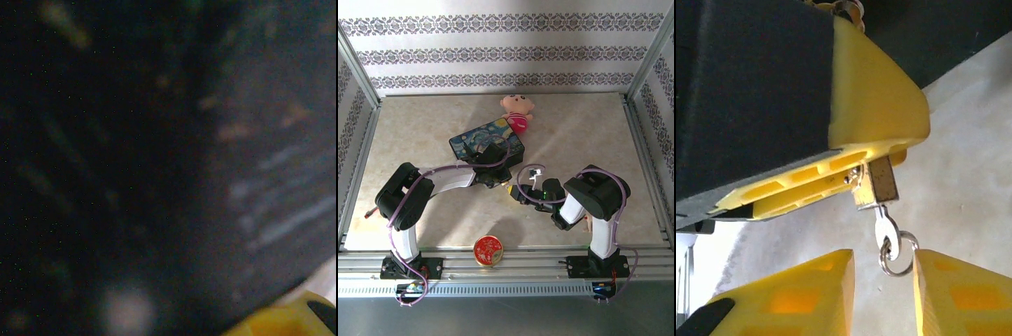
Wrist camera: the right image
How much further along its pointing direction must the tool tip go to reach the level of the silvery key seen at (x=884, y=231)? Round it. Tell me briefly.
1 centimeter ahead.
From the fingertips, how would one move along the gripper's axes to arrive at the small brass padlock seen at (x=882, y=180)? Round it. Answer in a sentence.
It needs 0 centimeters left, 2 centimeters up and 1 centimeter forward.
